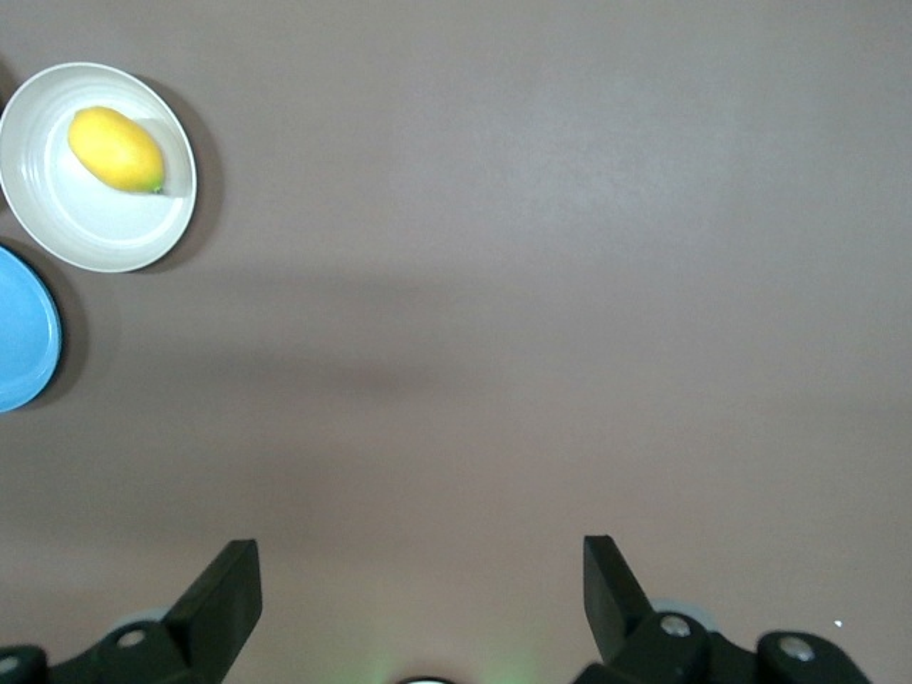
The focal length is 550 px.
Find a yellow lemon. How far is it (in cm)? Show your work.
Position in the image: (117, 147)
Edges: (97, 179), (138, 125)
Apparent size = sqrt((138 - 97)^2 + (179 - 125)^2) = 68 px
Actual size: about 6.2 cm
Depth = focal length * actual size / apparent size = 550 * 6.2 / 68 = 50.1 cm
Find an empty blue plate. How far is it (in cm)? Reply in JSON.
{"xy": [23, 329], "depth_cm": 59.5}
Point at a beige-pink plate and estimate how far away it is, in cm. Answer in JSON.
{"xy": [71, 220], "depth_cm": 57.1}
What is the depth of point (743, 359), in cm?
58.3
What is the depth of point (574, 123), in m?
0.535
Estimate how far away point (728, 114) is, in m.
0.528
